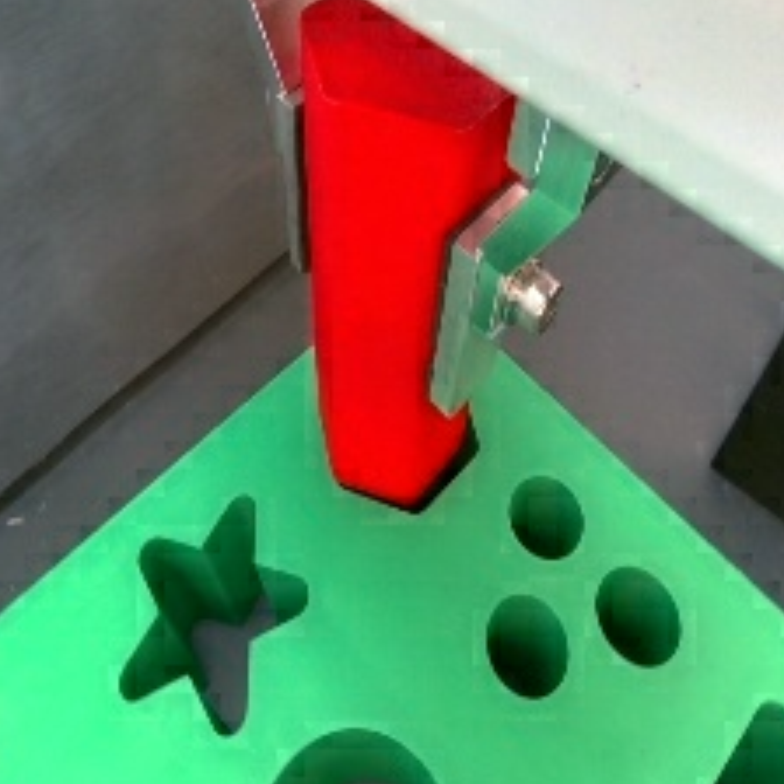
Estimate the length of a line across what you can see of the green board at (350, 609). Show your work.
Actual size ≈ 22.3 cm
Edges: (8, 609), (778, 609)
Apparent size = 778 - 8 = 770 px
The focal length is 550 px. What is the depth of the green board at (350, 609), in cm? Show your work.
Depth = focal length × actual size / apparent size = 550 × 22.3 / 770 = 15.9 cm
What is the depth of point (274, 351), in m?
0.279
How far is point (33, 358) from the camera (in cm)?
25.1
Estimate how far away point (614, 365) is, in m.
0.255
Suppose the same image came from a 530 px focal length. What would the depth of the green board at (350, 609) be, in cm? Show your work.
Depth = focal length × actual size / apparent size = 530 × 22.3 / 770 = 15.3 cm
